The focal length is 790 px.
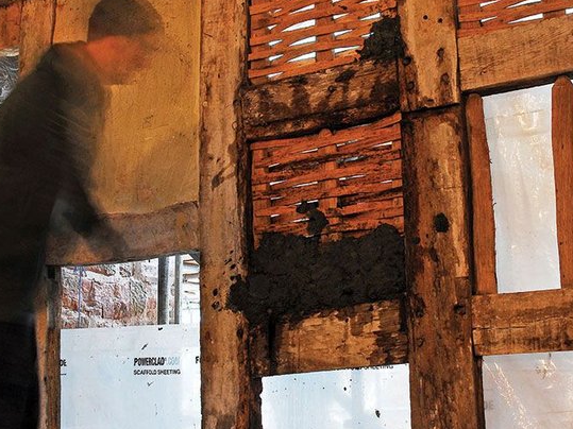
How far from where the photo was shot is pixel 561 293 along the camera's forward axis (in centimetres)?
239

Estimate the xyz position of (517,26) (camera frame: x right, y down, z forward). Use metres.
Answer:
(0.75, -0.61, 2.56)

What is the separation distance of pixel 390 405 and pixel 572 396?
702mm

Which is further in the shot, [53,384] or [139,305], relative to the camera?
[139,305]

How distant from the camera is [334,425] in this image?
317 centimetres

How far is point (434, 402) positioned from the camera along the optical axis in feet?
8.19

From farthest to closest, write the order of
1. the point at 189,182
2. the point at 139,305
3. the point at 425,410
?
the point at 139,305, the point at 189,182, the point at 425,410

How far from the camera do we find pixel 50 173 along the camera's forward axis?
8.58ft

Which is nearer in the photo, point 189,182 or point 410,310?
point 410,310

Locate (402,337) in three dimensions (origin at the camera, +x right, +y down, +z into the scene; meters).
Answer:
(0.38, 0.40, 2.61)

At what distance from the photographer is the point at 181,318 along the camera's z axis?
18.0 feet

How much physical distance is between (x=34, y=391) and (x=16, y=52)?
5.64 ft

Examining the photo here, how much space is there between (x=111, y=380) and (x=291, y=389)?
3.34 ft

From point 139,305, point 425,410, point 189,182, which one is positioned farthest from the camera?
point 139,305

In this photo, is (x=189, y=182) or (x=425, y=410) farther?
(x=189, y=182)

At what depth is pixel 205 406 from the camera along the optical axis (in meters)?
2.90

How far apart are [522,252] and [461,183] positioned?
39cm

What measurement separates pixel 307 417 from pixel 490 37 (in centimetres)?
167

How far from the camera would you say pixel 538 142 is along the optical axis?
8.88 ft

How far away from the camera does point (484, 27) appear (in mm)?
2635

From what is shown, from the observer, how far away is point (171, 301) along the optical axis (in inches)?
213

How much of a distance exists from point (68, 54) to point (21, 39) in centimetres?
85

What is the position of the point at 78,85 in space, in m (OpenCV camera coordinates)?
(-0.81, -0.50, 3.07)
